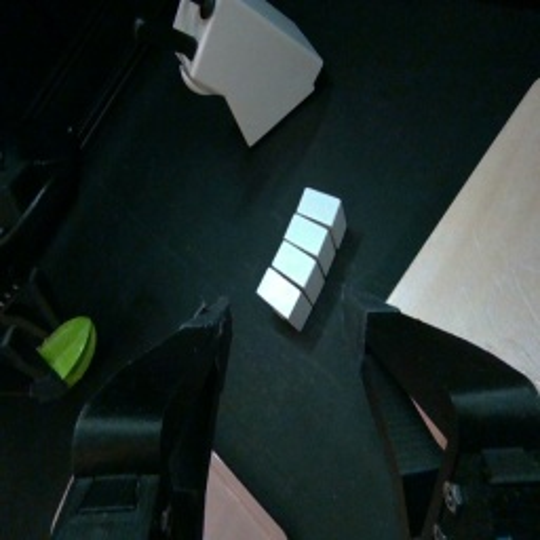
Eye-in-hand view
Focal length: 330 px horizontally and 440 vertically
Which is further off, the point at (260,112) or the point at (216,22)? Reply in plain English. The point at (260,112) is the more distant one.
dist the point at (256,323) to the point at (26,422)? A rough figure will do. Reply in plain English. Looks like 13 in.
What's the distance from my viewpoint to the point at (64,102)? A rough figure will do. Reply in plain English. It's about 24 in away.
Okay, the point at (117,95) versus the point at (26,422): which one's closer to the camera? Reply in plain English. The nearer one is the point at (26,422).
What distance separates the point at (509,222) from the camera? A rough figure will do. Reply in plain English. That's 8 in.
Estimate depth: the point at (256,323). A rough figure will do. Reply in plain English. Close to 13 in.
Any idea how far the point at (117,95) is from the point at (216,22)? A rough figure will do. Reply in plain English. That's roughly 14 in.
